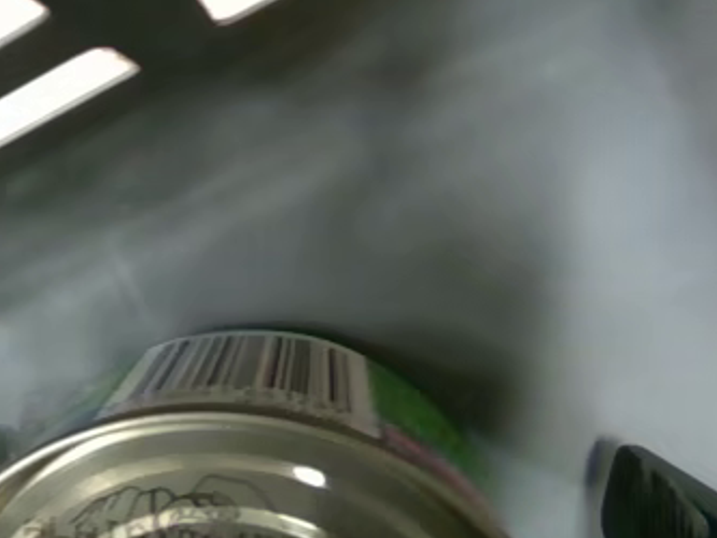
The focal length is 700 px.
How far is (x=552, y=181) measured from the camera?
0.10 m

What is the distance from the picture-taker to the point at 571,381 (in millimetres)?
108

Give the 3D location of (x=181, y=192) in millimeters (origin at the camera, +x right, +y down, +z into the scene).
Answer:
(-26, -11, 98)

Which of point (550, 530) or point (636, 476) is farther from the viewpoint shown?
point (550, 530)

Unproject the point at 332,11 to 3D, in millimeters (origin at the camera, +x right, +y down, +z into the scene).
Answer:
(-4, -35, 92)

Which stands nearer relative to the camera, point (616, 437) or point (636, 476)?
point (636, 476)

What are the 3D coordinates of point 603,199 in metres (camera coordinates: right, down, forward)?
(0.034, -0.010, 0.101)

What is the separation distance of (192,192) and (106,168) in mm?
13

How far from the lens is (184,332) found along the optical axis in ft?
0.34

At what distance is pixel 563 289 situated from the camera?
0.342 feet

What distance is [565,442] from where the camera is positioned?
110 millimetres

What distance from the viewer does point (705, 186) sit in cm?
10.1

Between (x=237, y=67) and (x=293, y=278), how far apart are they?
0.03 metres

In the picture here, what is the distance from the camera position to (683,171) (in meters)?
0.10

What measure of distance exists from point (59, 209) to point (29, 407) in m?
0.03

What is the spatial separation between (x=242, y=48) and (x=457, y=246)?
1.62 inches

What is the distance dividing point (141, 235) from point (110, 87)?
22 mm

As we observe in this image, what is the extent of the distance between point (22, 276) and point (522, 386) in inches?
3.01

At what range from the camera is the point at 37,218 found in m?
0.10

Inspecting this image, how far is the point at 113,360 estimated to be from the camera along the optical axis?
106mm
